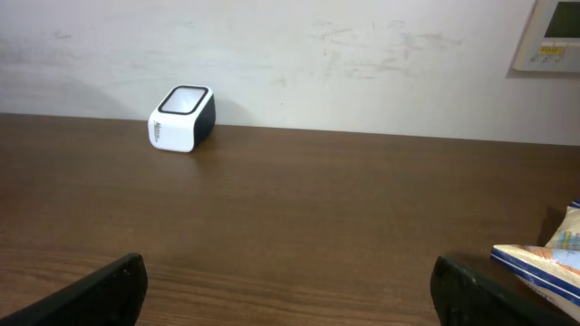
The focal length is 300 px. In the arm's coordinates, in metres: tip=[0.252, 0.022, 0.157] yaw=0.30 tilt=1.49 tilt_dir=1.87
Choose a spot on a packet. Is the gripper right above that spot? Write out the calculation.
Packet: pixel (548, 254)
Where the gripper would land: below the image
Error right in the image ≈ 0.225 m
Error up in the image ≈ 0.116 m
Image right, in the arm's axes = (cos(yaw), sin(yaw)) = (cos(0.30), sin(0.30)) = (0.955, 0.296)
Image up, in the arm's axes = (-sin(yaw), cos(yaw)) = (-0.296, 0.955)
Move = error right × image right + error up × image up = 0.225 × (0.955, 0.296) + 0.116 × (-0.296, 0.955) = (0.181, 0.177) m
New position = tip + move = (0.252, 0.022) + (0.181, 0.177) = (0.433, 0.199) m
Length of the move = √(0.181² + 0.177²) = 0.253 m
Lined up (within 0.02 m)? 0.253 ≥ 0.02, so no
